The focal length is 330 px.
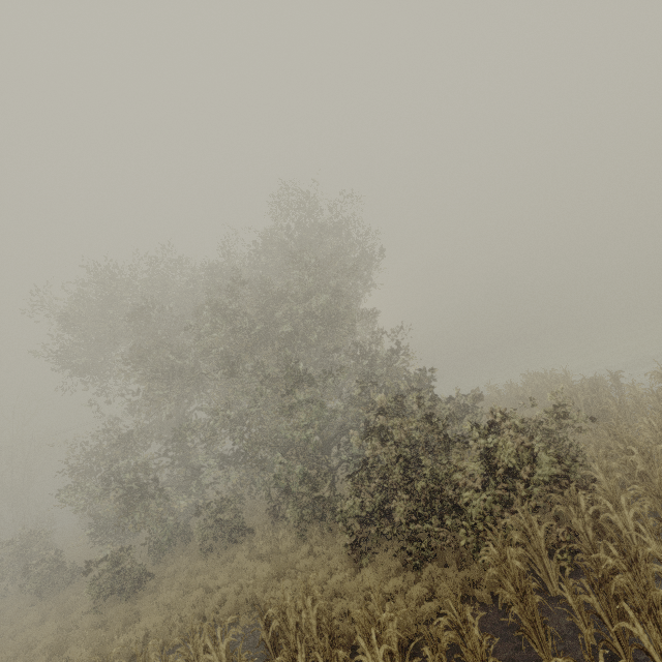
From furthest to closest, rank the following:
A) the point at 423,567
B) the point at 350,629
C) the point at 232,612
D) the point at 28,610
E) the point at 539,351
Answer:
the point at 539,351 → the point at 28,610 → the point at 232,612 → the point at 423,567 → the point at 350,629

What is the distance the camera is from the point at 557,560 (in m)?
7.32

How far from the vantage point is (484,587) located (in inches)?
304

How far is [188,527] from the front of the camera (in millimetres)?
17766

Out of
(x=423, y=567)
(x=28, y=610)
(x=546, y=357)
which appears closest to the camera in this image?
(x=423, y=567)

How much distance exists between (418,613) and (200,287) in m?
19.1

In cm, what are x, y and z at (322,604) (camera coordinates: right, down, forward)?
(-20, 620, 750)

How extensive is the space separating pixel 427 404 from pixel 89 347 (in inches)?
756

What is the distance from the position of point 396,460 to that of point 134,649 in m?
7.32

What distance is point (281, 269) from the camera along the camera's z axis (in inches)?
727

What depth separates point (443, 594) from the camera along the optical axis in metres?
7.60

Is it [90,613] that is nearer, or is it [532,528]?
[532,528]

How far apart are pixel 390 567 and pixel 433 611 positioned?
213 cm

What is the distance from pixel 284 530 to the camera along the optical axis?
47.2 feet

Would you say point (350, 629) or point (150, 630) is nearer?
point (350, 629)

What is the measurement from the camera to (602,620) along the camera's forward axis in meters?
5.41

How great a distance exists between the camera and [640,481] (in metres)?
8.43

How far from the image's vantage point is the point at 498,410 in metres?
9.00

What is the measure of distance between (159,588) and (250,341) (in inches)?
424

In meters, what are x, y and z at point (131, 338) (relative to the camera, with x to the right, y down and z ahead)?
(-10.94, 0.43, 18.19)

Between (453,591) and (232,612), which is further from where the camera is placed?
(232,612)

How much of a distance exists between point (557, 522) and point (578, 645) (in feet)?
9.61
